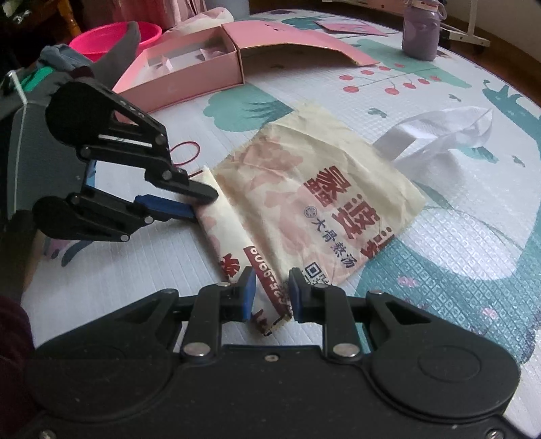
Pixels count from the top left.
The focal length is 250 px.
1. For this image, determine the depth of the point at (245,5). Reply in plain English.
It's 88.9 centimeters away.
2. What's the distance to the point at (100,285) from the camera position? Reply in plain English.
18.0 centimeters from the camera.
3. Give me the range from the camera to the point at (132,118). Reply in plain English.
Somewhere near 12.5 centimeters.
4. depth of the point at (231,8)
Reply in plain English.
Its depth is about 83.2 centimeters.
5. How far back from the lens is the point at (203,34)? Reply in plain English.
The camera is 53.0 centimeters from the point at (203,34).
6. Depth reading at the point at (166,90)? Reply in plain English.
33.2 centimeters, roughly.
